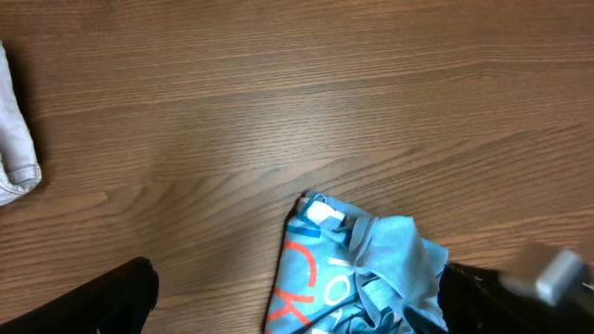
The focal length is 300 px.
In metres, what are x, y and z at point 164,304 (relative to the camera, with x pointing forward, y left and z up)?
(0.326, 0.145, -0.149)

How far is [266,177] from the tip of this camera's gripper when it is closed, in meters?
0.26

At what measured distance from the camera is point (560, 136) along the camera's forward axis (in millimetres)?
425

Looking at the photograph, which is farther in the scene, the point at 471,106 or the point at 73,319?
the point at 471,106

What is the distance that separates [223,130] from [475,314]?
1.003ft

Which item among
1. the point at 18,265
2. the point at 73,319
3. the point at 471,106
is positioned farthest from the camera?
the point at 471,106

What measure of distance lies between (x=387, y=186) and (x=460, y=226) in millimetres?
117

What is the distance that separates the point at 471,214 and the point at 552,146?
0.536 ft

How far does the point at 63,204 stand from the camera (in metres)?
0.31

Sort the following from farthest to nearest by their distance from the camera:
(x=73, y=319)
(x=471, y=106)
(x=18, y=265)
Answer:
1. (x=471, y=106)
2. (x=18, y=265)
3. (x=73, y=319)

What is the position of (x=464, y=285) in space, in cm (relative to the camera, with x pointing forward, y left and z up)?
(8.2, -4.6, -3.2)

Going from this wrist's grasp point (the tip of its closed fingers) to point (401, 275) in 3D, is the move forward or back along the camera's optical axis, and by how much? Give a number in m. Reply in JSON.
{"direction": "forward", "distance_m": 0.187}

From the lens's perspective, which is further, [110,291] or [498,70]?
[498,70]

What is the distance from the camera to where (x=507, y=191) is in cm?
40.7

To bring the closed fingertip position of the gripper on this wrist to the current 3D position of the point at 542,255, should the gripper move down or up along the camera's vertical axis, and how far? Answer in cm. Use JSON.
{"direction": "down", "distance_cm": 2.1}

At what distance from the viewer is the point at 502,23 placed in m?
0.41

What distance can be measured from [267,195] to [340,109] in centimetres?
13.5

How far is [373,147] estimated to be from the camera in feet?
1.23

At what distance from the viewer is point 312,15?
364 mm

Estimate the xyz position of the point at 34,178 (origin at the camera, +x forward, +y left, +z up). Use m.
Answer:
(0.272, 0.240, -0.010)

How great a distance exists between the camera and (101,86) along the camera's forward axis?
0.32 m

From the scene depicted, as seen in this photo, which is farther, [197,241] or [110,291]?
[197,241]

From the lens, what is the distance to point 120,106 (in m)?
0.32

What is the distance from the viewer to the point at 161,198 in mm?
328

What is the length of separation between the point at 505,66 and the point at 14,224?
616mm

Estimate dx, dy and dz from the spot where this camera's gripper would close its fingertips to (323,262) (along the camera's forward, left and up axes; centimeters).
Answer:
(22.2, -2.8, -6.6)
